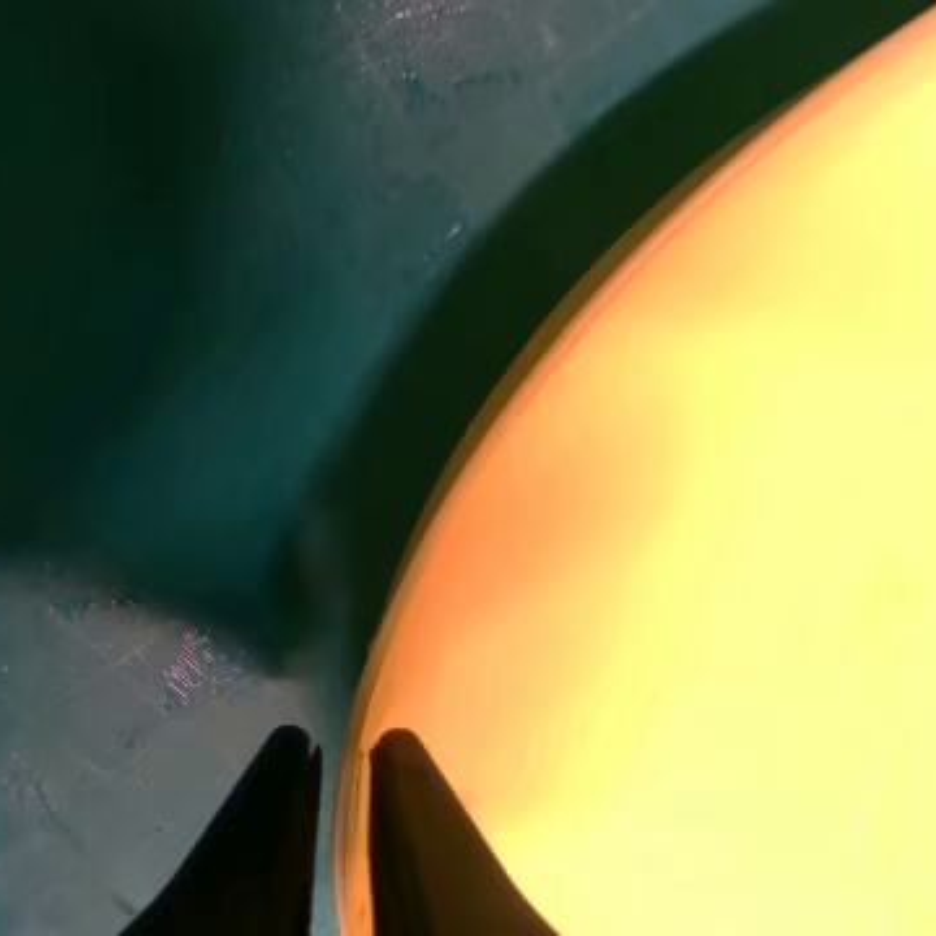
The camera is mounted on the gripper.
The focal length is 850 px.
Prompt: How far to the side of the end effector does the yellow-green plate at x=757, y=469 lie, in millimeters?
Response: 52mm right.

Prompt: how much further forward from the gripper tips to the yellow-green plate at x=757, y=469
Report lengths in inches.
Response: 0.9in.

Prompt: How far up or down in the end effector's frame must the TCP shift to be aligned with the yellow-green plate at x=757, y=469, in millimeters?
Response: 26mm up.

